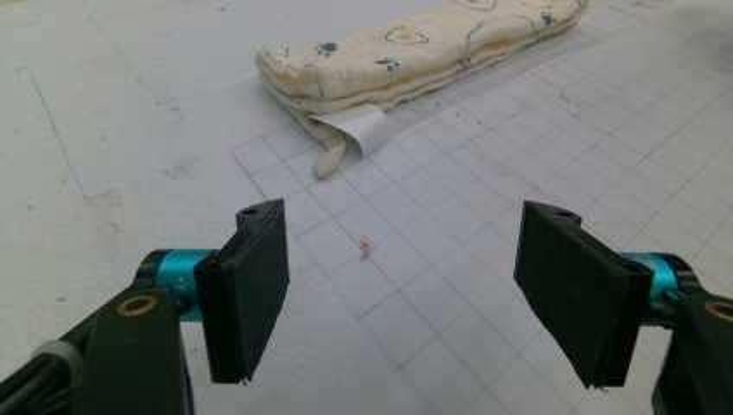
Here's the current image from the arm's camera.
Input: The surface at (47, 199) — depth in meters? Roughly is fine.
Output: 0.18 metres
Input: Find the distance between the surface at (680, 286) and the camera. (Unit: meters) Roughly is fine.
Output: 0.07 metres
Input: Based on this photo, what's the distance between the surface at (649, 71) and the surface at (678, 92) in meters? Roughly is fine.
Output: 0.03 metres
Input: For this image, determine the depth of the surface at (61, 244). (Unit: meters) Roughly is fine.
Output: 0.16 metres
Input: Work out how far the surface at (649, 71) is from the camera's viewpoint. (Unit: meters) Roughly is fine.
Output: 0.29 metres
